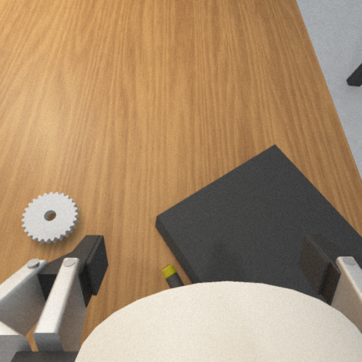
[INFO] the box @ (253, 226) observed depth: 23.6 centimeters
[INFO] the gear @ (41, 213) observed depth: 24.2 centimeters
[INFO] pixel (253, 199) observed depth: 24.9 centimeters
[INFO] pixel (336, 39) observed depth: 215.0 centimeters
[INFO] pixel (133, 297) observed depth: 22.9 centimeters
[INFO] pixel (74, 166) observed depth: 27.9 centimeters
